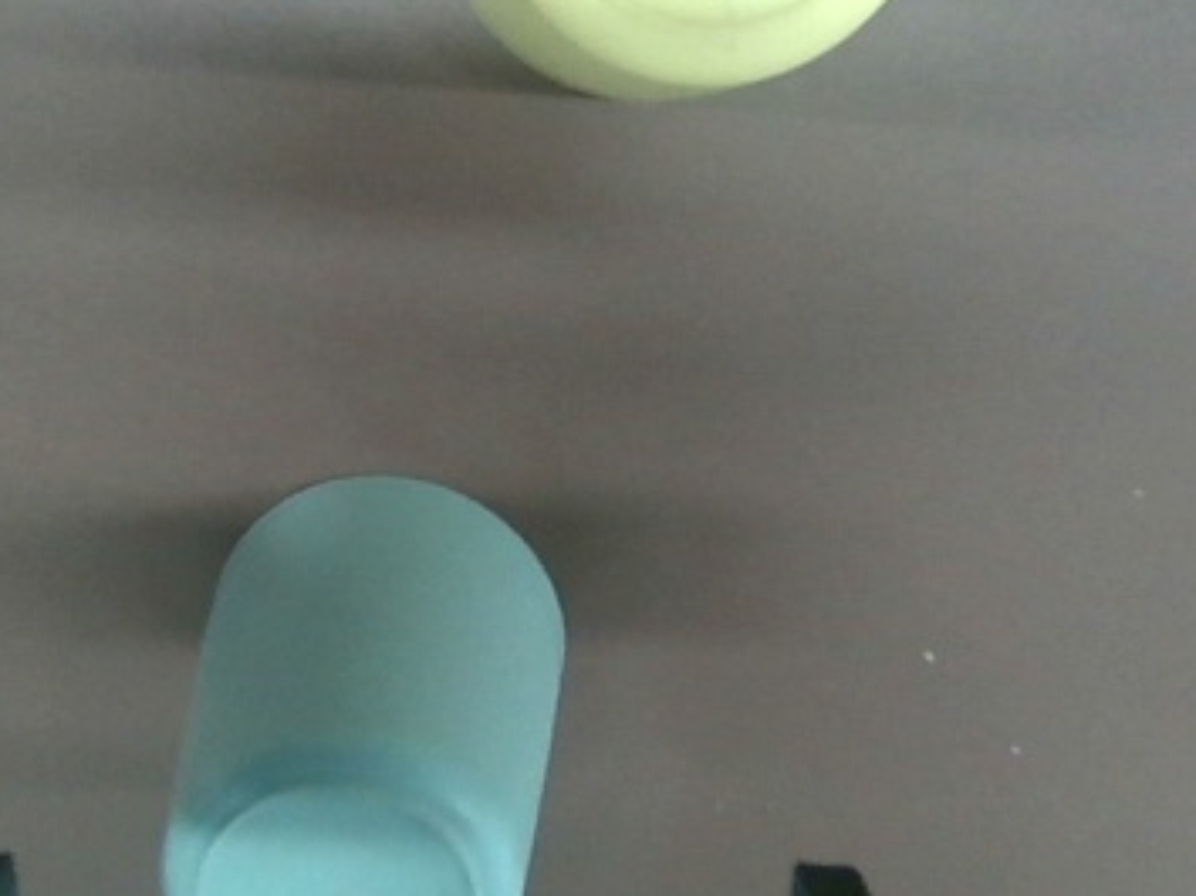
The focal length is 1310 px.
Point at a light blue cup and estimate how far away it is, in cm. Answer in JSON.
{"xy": [366, 752], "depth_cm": 19.5}
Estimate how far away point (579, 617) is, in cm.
28.0
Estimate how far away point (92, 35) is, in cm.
24.0
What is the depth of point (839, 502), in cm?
27.1
